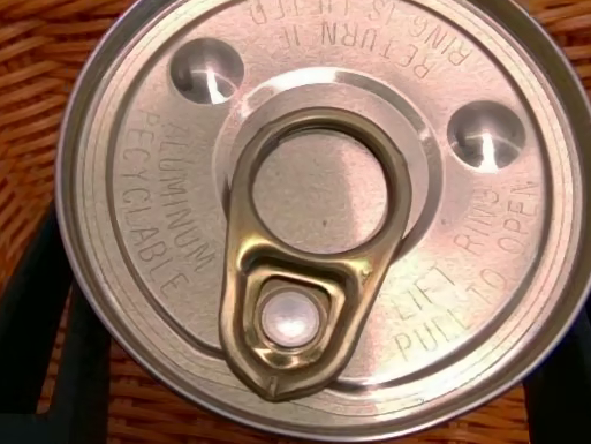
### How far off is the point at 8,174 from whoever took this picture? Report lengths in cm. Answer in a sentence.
The distance from the camera to the point at 8,174 comes out to 22.1 centimeters.

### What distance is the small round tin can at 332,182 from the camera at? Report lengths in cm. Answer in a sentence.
Seen from the camera, the small round tin can at 332,182 lies at a depth of 9.3 centimeters.

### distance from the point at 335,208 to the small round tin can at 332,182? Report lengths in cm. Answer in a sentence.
The actual distance between the point at 335,208 and the small round tin can at 332,182 is close to 0.3 centimeters.

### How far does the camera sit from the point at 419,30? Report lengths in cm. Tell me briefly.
The camera depth at the point at 419,30 is 10.2 centimeters.

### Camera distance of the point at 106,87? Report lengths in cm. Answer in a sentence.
The distance from the camera to the point at 106,87 comes out to 9.7 centimeters.

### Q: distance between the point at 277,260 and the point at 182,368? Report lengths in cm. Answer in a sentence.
The actual distance between the point at 277,260 and the point at 182,368 is close to 1.7 centimeters.

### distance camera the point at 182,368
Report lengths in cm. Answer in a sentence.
From the lens, the point at 182,368 is about 8.8 centimeters away.

